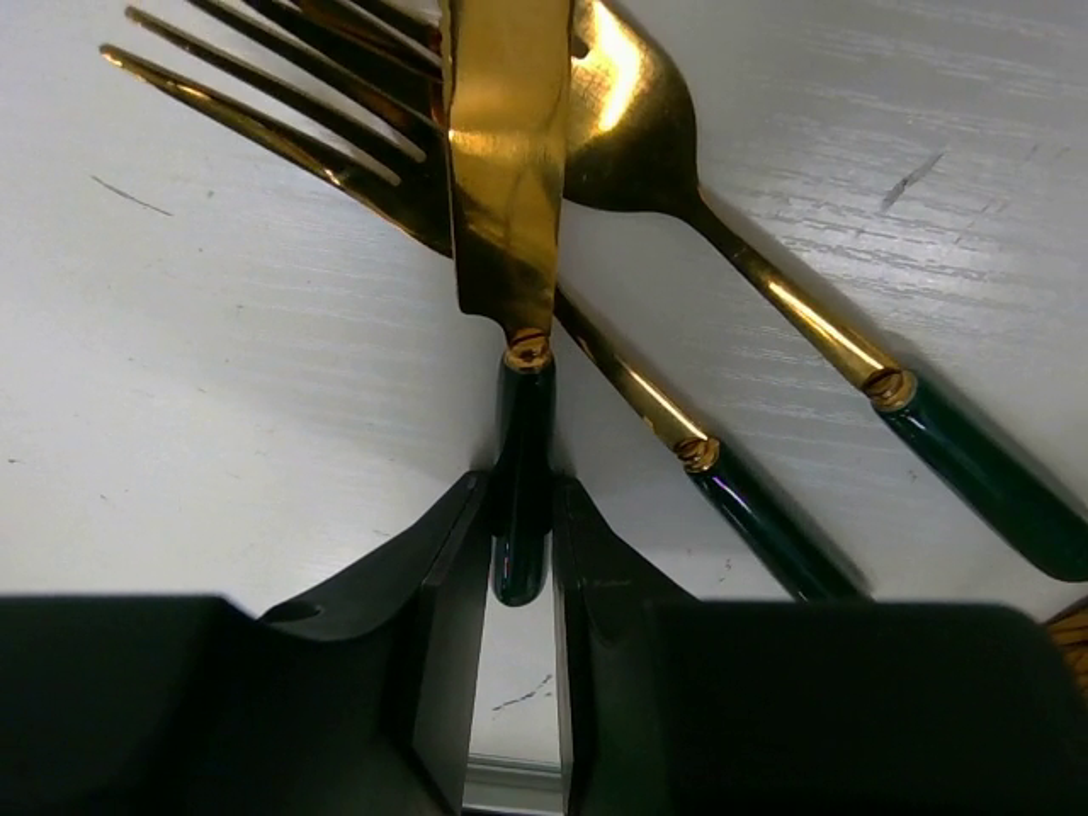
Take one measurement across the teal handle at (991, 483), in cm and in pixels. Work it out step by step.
Actual size ≈ 1.3 cm
Endpoints: (971, 506), (1016, 457)
Apparent size = √((1016 − 971)² + (506 − 457)²) = 67 px
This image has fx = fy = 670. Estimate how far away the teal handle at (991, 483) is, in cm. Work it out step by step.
Depth = focal length × actual size ÷ apparent size = 670 × 1.3 ÷ 67 = 13.0 cm
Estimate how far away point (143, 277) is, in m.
0.11
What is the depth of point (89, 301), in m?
0.12
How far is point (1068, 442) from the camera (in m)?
0.13
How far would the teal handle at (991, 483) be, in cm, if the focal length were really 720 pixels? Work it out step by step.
Depth = focal length × actual size ÷ apparent size = 720 × 1.3 ÷ 67 = 14.0 cm
